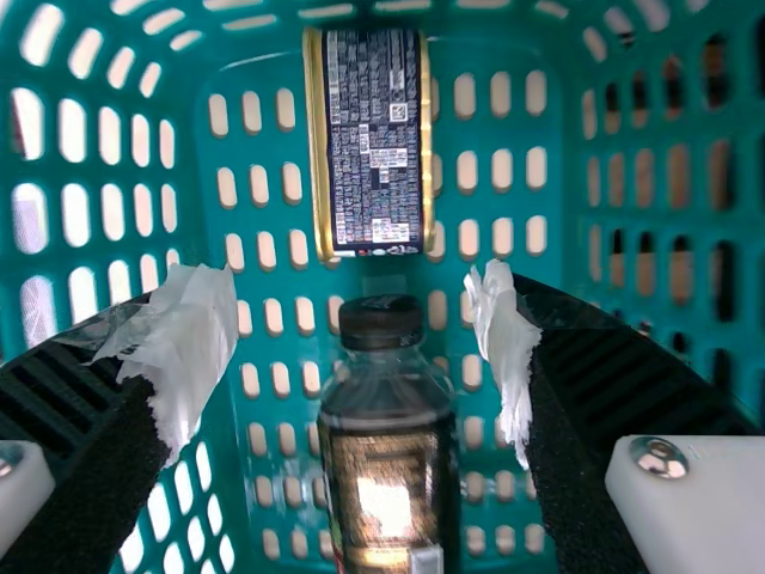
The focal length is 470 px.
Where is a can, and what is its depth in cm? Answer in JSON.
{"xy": [367, 78], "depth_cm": 18.8}
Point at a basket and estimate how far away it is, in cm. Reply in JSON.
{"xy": [599, 124], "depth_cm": 20.7}
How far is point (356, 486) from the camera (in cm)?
20.2
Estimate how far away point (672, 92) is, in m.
0.160
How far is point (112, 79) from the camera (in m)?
0.193
